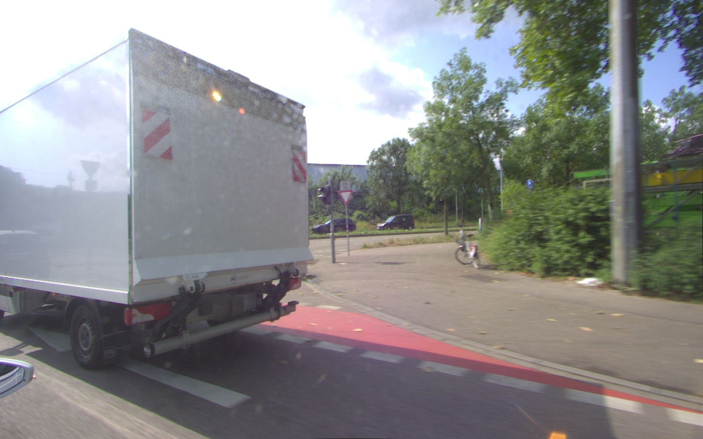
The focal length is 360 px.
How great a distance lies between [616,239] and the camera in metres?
6.68

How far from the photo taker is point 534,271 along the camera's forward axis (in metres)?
8.50

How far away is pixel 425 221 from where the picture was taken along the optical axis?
57.8 metres

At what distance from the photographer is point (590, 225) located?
796cm

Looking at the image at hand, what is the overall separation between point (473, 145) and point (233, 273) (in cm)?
1387

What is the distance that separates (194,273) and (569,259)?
754 centimetres

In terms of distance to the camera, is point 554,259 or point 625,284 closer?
point 625,284

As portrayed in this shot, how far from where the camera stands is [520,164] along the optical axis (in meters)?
24.1

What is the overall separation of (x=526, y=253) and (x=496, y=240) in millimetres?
1306

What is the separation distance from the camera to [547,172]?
21225 mm

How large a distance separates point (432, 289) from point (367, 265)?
196 inches

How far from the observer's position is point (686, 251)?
234 inches

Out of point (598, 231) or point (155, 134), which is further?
point (598, 231)

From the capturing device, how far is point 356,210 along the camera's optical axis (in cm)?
5477

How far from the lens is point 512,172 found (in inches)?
940

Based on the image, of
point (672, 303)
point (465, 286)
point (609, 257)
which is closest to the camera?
point (672, 303)

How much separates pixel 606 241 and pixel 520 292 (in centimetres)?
178

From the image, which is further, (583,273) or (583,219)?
(583,219)

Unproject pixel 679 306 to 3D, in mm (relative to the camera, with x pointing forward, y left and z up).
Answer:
(5571, -5082, -1199)

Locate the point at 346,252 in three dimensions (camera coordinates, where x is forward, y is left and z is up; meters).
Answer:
(18.91, 0.29, -1.35)

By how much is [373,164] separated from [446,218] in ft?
60.9

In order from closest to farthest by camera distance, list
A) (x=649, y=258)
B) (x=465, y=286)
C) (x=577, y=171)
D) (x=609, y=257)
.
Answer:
(x=649, y=258) < (x=609, y=257) < (x=465, y=286) < (x=577, y=171)

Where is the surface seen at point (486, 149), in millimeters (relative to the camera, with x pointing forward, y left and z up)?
(16714, -6268, 3458)
